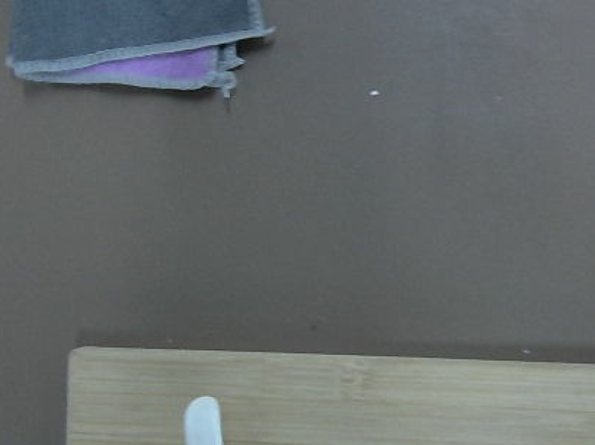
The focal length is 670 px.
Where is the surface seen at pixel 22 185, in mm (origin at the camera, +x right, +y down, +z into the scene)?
(-145, -19, 371)

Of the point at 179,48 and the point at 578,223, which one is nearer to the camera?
the point at 578,223

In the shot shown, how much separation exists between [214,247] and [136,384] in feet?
0.255

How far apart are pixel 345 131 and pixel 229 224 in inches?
3.01

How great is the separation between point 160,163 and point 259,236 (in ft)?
0.213

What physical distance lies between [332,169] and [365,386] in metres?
0.109

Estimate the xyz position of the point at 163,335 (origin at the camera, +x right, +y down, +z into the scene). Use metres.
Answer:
(-0.069, 0.058, 0.352)

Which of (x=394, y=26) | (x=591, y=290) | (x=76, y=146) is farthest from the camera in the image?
(x=76, y=146)

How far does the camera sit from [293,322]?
1.119 feet

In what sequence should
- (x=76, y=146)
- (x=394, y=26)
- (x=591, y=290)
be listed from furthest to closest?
(x=76, y=146) → (x=394, y=26) → (x=591, y=290)

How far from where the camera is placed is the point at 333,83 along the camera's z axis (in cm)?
34.6

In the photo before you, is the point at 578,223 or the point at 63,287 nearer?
the point at 578,223

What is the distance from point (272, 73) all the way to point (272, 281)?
107 millimetres

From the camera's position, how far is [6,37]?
37.8cm

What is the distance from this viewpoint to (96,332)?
14.12 inches

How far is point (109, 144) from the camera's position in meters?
0.364

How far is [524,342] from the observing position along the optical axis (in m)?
0.319

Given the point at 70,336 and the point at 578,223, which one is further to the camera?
the point at 70,336

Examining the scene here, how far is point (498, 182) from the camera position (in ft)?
1.075

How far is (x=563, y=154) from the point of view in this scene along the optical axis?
0.323m

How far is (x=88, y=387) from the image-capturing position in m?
0.340

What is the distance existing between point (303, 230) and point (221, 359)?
7.6 cm

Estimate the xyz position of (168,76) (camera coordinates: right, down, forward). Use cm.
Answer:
(-6.5, -7.4, 35.4)
